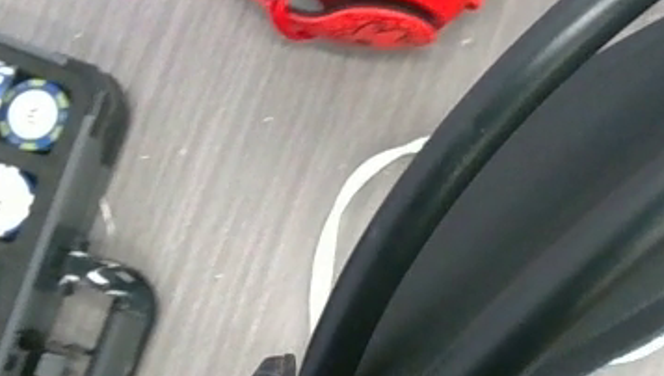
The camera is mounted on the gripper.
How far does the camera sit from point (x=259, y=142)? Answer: 48 cm
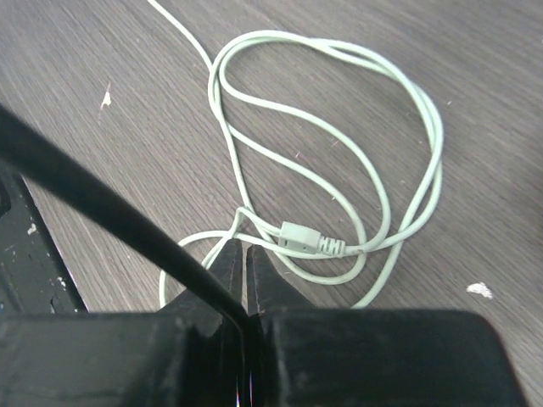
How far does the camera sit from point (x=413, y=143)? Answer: 20 cm
